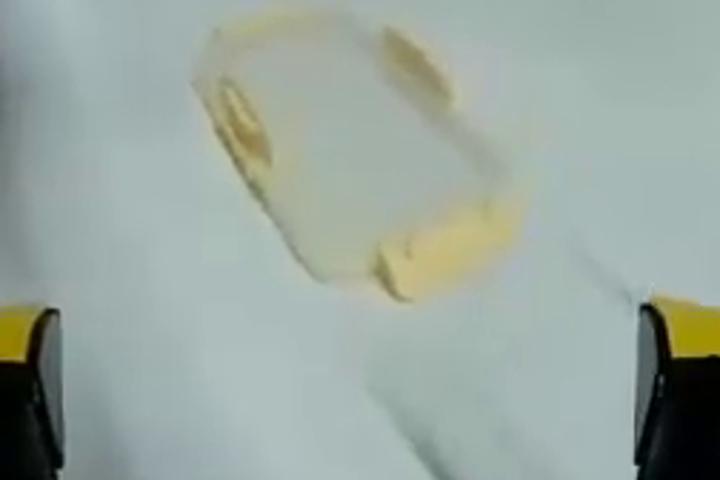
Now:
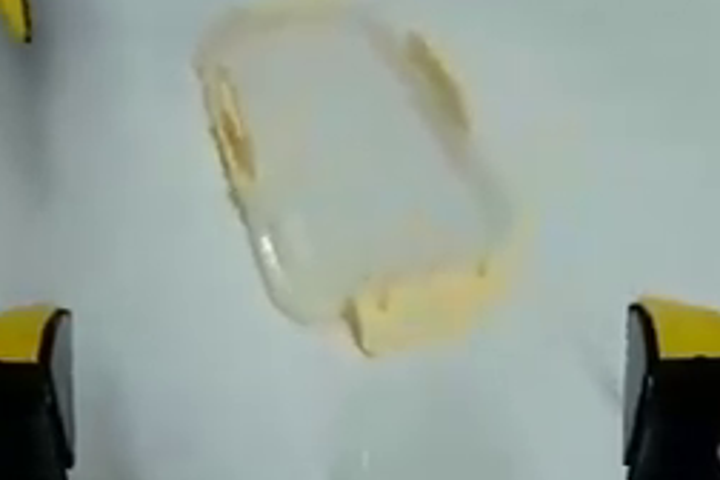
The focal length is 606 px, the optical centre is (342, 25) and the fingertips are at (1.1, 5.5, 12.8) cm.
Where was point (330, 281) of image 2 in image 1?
[351, 243]
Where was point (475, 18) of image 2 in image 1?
[445, 11]
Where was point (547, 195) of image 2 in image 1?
[534, 150]
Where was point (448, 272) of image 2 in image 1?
[458, 222]
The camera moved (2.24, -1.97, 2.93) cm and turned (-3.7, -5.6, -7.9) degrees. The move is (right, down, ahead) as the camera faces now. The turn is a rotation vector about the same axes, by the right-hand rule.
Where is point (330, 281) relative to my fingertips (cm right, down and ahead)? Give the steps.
In image 1: (351, 243)
Lens distortion: large, but it mostly cancels out here
With the camera's turn undone = (351, 243) rotated by (3.7, 5.6, 7.9) degrees = (383, 204)
Parallax in y = 204 - 281 = -77 px
Pixels from centre = 204 - 25 = 179 px
Depth = (focal length × move down - pixels from centre × move ahead) / parallax = (606 × (-1.97) - 179 × 2.93) / (-77) = (-1193.82 - 524.47) / (-77) = -1718.29 / (-77) = 22.3 cm
Right of the camera ≈ -0.5 cm
Down from the camera ≈ 10.0 cm
Offset = (right, down, depth) - fingertips = (-0.5, 10.0, 22.3) - (1.1, 5.5, 12.8) = (-1.6, 4.5, 9.5) cm
Would closing now pinch that exact spot? no
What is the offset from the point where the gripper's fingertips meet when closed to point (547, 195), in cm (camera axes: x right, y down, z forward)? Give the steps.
In image 1: (534, 150)
Lens distortion: too large to triangulate
Estimated depth ≈ 25.7 cm
Right of the camera ≈ 9.3 cm
Down from the camera ≈ 7.8 cm
Offset = (right, down, depth) - fingertips = (9.3, 7.8, 25.7) - (1.1, 5.5, 12.8) = (8.2, 2.3, 12.9) cm
Would closing now pinch that exact spot? no
